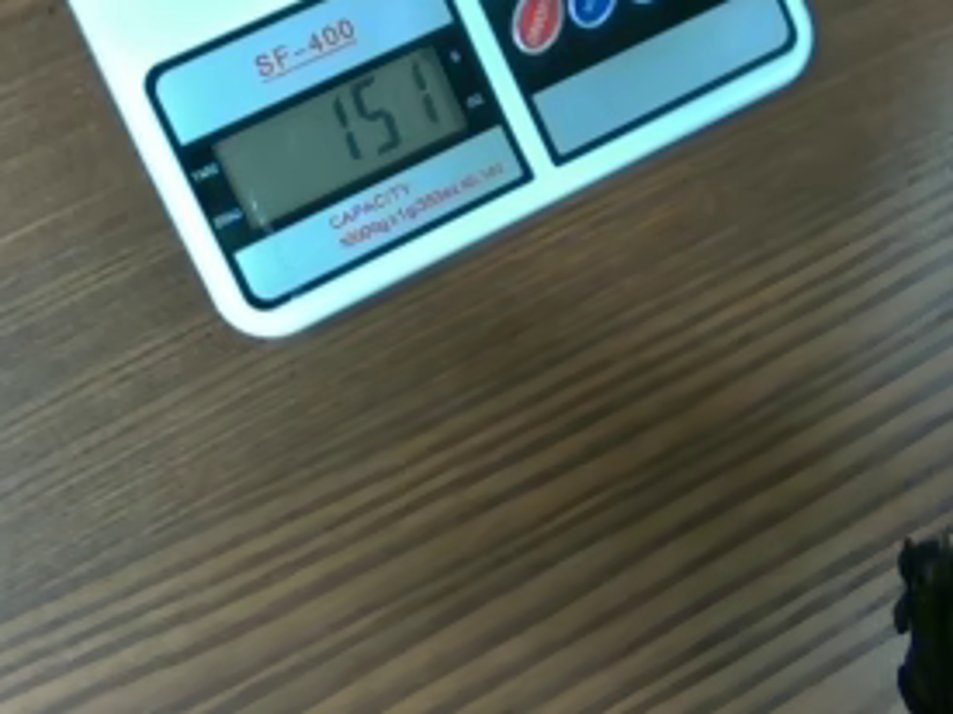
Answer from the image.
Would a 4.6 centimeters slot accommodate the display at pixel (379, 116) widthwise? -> yes
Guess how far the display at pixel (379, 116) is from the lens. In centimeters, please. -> 24.1 centimeters
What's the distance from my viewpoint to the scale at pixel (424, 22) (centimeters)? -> 24.3 centimeters
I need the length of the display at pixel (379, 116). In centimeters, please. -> 5.1 centimeters
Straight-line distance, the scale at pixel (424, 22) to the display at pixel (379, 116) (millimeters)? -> 23 millimeters
